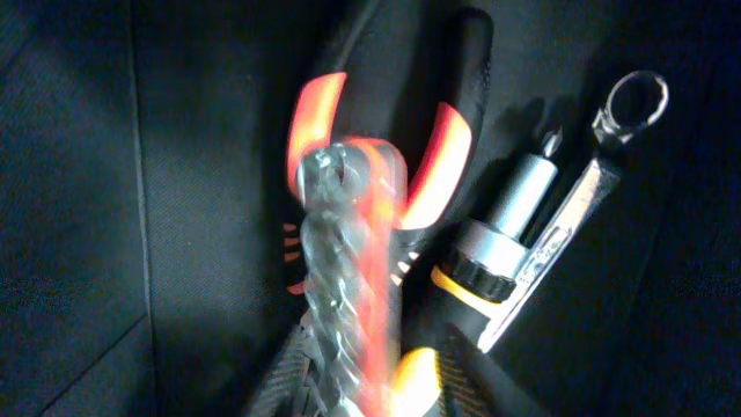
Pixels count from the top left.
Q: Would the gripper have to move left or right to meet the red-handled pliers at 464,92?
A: The answer is right.
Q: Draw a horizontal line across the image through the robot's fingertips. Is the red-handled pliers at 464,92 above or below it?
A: In the image, the red-handled pliers at 464,92 is above the robot's fingertips.
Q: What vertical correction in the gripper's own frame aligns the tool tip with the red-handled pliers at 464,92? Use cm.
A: Move 6 cm up.
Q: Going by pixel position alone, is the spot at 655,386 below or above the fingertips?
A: The spot at 655,386 appears below the fingertips in the image.
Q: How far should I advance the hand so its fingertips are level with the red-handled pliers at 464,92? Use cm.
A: Roughly 4 cm ahead of the tips.
